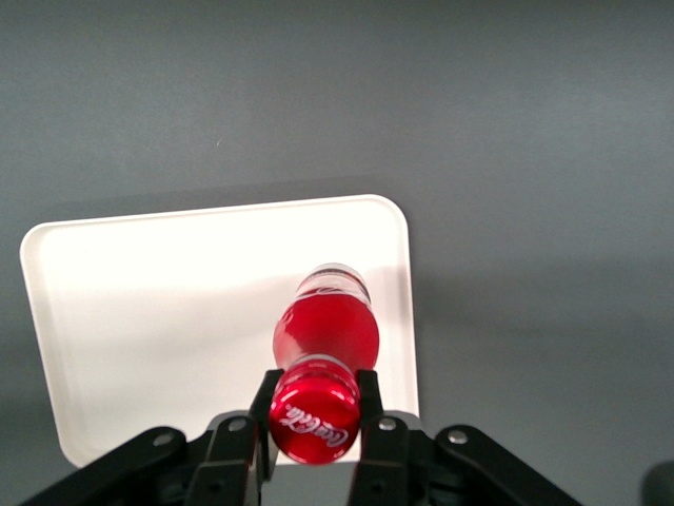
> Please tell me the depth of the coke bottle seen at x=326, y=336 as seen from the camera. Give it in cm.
15.4 cm
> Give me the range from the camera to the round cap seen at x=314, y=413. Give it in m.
0.117 m
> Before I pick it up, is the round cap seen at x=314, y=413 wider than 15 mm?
yes
